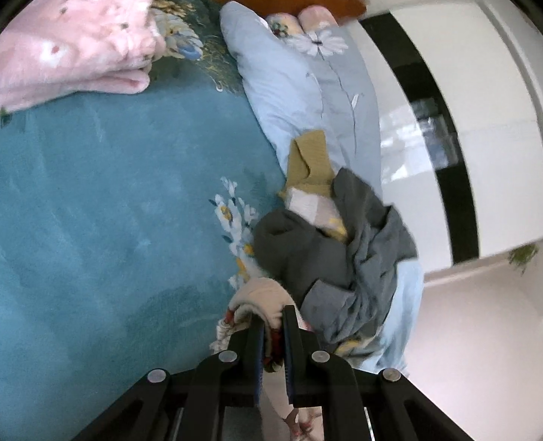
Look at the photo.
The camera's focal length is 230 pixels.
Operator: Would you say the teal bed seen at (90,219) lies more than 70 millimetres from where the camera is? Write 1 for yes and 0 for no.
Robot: 1
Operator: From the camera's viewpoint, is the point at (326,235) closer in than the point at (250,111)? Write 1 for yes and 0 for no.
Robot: 1
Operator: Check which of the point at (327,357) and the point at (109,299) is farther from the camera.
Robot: The point at (109,299).
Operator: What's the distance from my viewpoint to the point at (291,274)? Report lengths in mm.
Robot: Approximately 336 millimetres.
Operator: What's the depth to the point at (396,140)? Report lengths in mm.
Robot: Approximately 1416 millimetres.
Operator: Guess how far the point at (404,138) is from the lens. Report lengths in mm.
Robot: Approximately 1382 millimetres.
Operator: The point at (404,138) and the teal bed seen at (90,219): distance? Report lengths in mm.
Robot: Approximately 1752 millimetres.
